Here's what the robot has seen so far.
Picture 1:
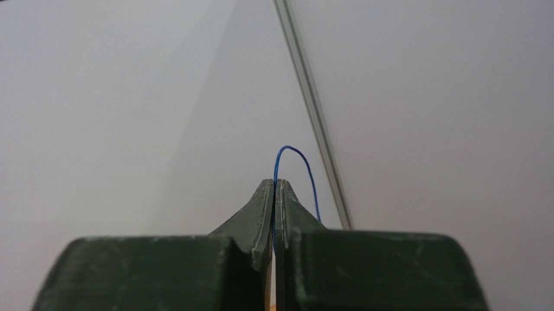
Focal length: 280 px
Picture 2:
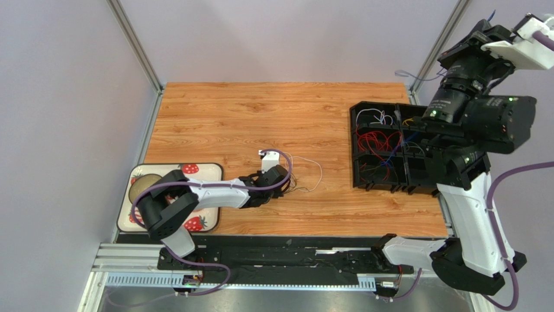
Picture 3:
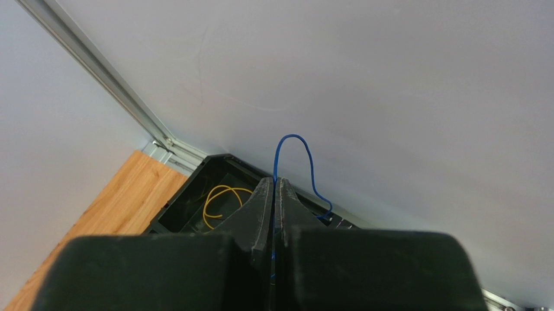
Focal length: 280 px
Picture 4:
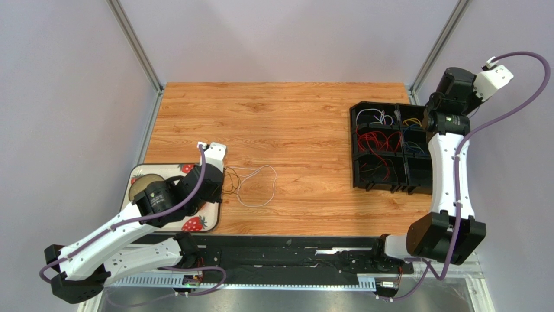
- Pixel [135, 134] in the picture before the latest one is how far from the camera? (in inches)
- Around 23 in.
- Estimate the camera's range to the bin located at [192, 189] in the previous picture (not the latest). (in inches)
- It's 18 in away.
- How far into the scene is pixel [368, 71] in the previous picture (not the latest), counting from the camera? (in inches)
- The camera is 8 in from pixel [368, 71] in the previous picture (not the latest).
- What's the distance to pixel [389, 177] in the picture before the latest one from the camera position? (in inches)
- About 12 in.
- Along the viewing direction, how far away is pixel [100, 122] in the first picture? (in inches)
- It's roughly 23 in from the lens.
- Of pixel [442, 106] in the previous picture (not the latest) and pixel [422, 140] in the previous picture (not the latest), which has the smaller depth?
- It's pixel [442, 106] in the previous picture (not the latest).
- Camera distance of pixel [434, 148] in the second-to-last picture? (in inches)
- I'd estimate 9 in.
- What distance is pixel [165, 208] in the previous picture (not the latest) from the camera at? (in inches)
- It's about 17 in away.
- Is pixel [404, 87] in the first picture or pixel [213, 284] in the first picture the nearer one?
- Pixel [213, 284] in the first picture.
